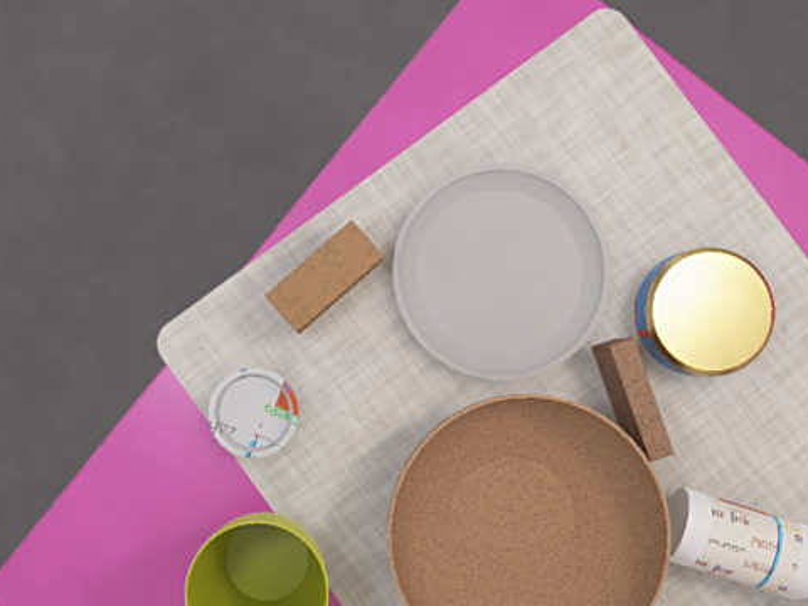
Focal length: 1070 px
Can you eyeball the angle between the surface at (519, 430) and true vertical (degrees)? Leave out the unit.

52

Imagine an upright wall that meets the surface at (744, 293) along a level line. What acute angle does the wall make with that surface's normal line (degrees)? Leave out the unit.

0

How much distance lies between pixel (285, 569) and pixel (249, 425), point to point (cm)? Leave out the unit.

10

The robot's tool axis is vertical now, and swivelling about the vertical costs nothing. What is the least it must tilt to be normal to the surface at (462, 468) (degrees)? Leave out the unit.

29

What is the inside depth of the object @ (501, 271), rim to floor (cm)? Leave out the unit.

1

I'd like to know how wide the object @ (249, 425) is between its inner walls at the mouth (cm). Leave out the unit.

5

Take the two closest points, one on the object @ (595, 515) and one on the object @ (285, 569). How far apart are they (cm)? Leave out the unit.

4

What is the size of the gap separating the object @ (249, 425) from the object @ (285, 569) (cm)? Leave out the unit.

4

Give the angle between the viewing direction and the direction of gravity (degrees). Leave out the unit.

5

